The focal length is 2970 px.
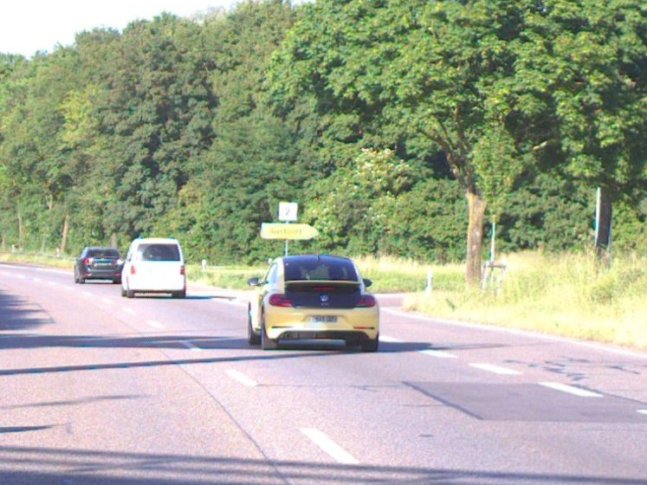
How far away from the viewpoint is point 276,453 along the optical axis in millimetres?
21494

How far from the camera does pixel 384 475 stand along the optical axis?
64.8ft

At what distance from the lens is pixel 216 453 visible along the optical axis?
2140 centimetres

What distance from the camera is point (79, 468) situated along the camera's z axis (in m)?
19.8

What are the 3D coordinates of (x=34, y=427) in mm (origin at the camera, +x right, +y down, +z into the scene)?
(-2360, 1502, 24179)

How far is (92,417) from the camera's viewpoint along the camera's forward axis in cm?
2576

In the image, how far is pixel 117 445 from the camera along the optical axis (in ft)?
72.6

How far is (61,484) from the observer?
18426 millimetres

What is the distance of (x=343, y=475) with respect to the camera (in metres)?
19.7

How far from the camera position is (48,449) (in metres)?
21.6
